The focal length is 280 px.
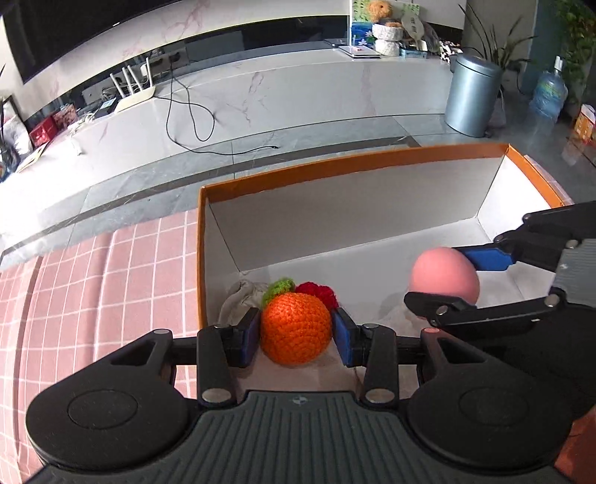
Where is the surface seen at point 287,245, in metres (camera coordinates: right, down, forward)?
(-0.010, -0.005, 0.256)

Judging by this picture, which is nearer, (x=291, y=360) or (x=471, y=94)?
(x=291, y=360)

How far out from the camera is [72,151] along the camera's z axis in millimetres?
911

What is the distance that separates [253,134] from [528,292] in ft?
3.938

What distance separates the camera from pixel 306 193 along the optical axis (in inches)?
8.25

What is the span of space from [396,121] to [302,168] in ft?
4.086

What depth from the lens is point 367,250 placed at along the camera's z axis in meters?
0.279

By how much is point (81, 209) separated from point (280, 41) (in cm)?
124.0

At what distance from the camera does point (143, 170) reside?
1.108m

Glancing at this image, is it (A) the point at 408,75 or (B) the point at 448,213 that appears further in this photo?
(A) the point at 408,75

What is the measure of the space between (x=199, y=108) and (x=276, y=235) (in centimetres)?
103.2

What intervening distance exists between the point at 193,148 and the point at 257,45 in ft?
1.934

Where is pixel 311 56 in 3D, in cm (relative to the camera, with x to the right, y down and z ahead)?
(5.9, -87.1, 102.5)

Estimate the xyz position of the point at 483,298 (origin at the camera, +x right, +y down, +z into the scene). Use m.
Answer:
(0.187, 0.049, 0.233)

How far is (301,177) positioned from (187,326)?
0.559 feet

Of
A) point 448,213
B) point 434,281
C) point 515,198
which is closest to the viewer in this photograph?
point 434,281

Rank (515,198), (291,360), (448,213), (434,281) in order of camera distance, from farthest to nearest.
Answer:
1. (448,213)
2. (515,198)
3. (434,281)
4. (291,360)

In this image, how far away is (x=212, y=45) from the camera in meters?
0.984

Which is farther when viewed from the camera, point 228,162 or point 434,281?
point 228,162

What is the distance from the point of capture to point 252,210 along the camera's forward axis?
0.689ft

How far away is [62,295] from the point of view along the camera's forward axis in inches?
10.56

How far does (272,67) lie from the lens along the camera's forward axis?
0.956 m

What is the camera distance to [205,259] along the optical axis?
15.6 cm
